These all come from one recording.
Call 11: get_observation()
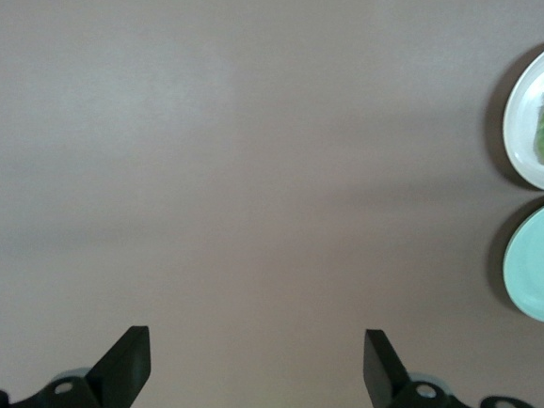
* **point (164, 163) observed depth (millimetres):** 502
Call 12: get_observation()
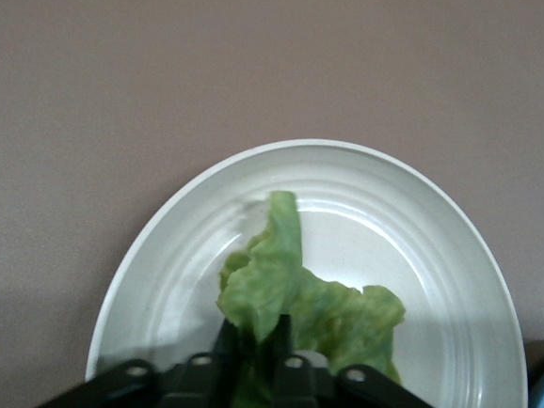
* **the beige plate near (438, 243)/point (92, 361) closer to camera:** point (92, 361)
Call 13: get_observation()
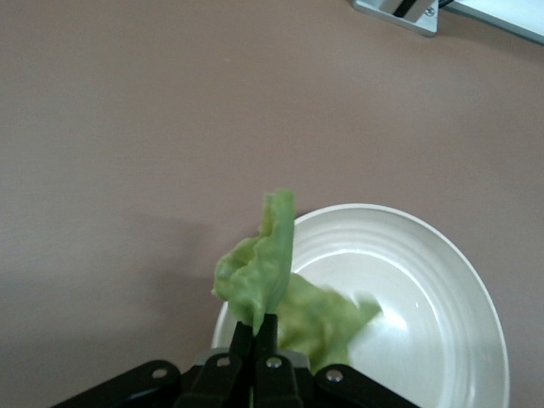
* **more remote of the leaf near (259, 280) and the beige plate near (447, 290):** beige plate
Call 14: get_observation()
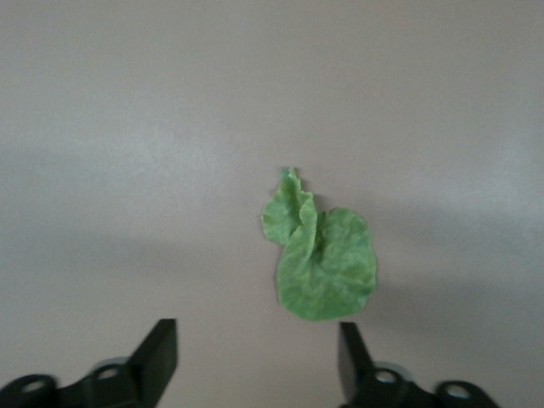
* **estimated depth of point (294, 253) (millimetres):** 331
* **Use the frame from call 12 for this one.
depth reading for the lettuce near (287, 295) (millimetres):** 149
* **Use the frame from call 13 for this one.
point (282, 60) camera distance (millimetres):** 286
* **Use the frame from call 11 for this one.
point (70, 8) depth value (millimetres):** 456
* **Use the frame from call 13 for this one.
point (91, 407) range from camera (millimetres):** 95
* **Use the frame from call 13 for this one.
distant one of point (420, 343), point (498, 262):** point (498, 262)
